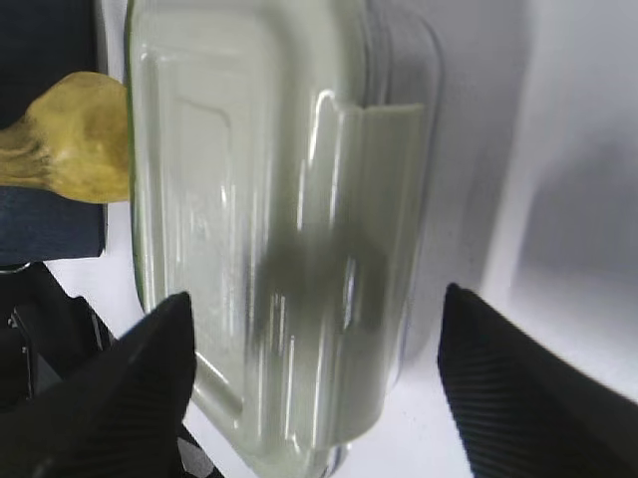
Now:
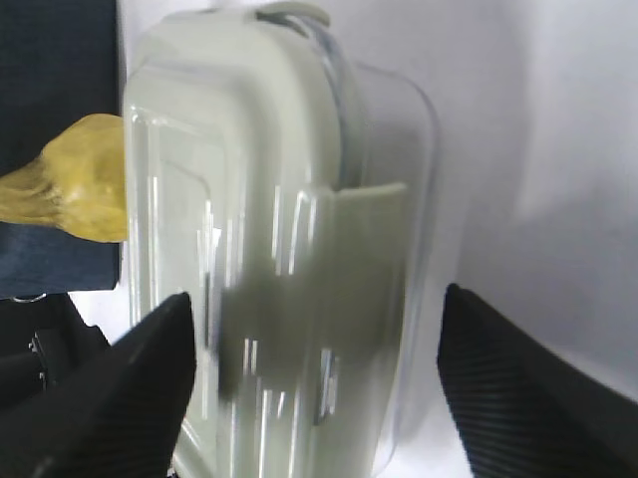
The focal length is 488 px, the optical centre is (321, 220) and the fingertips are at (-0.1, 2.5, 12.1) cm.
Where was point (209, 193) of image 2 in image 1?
[230, 127]
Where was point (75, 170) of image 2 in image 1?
[64, 128]
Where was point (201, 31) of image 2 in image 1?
out of view
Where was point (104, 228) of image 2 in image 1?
[95, 188]
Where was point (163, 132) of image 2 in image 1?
[176, 68]
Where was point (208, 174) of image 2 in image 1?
[228, 106]
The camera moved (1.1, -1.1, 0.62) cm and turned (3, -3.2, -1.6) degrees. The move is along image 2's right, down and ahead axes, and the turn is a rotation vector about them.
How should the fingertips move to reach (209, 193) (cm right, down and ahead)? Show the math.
Match in image 1: (230, 127)
Lens distortion: small
Without the rotation = (230, 127) rotated by (-3, 3.2, 1.6) degrees = (261, 152)
Shift in x = 261 - 209 = 52 px
Pixels from centre = 261 - 321 = -60 px
Depth = (focal length * move right - pixels from centre * move ahead) / shift = (488 * 1.1 - (-60) * 0.62) / 52 = (536.8 - (-37.2)) / 52 = 574 / 52 = 11.0 cm
Right of the camera = (x - centre x) * depth / focal length = (209 - 321) * 11.0 / 488 = -2.5 cm
Down from the camera = (y - centre y) * depth / focal length = (193 - 220) * 11.0 / 488 = -0.6 cm
From the fingertips = (right, down, depth) - fingertips = (-2.5, -0.6, 11.0) - (-0.1, 2.5, 12.1) = (-2.4, -3.1, -1.1) cm
If I closed now, would that point be between the fingertips? no
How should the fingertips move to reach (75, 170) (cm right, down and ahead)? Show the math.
Match in image 1: (64, 128)
Lens distortion: small
Without the rotation = (64, 128) rotated by (-3, 3.2, 1.6) degrees = (102, 150)
Shift in x = 102 - 75 = 27 px
Pixels from centre = 102 - 321 = -219 px
Depth = (focal length * move right - pixels from centre * move ahead) / shift = (488 * 1.1 - (-219) * 0.62) / 27 = (536.8 - (-135.78)) / 27 = 672.58 / 27 = 24.9 cm
Right of the camera: about -12.4 cm
Down from the camera: about -2.5 cm
From the fingertips = (right, down, depth) - fingertips = (-12.4, -2.5, 24.9) - (-0.1, 2.5, 12.1) = (-12.3, -5.0, 12.8) cm
If I closed now, would that point be between the fingertips? no
